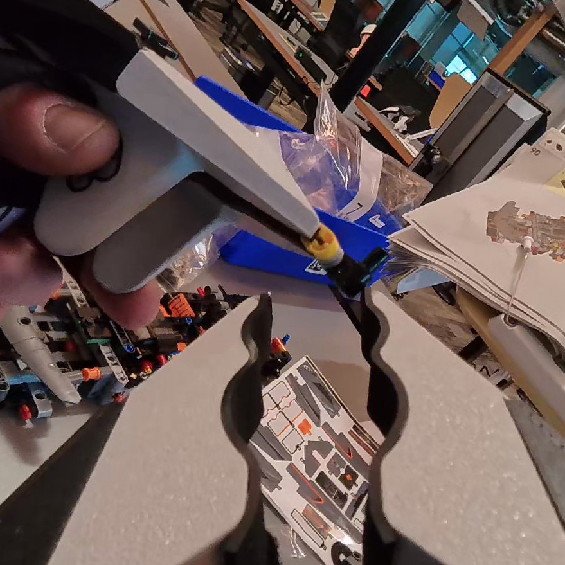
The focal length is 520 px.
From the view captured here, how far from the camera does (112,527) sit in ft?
0.224

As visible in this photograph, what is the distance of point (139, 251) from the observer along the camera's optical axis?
174 millimetres

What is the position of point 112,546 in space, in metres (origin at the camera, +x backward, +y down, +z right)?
(-0.066, 0.035, -0.022)

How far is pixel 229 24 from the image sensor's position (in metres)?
5.409

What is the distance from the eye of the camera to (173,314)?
0.400 meters

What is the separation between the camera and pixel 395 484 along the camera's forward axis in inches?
2.86

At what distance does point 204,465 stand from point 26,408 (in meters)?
0.248

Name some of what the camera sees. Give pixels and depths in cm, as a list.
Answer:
- sticker sheet (321, 450): 41.7 cm
- partly built model (74, 350): 33.3 cm
- black connector (355, 270): 14.2 cm

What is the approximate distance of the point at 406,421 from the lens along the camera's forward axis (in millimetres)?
86

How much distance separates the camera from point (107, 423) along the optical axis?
87 millimetres

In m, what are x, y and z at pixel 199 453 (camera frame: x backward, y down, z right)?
(-0.080, 0.028, -0.013)

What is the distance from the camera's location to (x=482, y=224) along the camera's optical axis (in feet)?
1.593
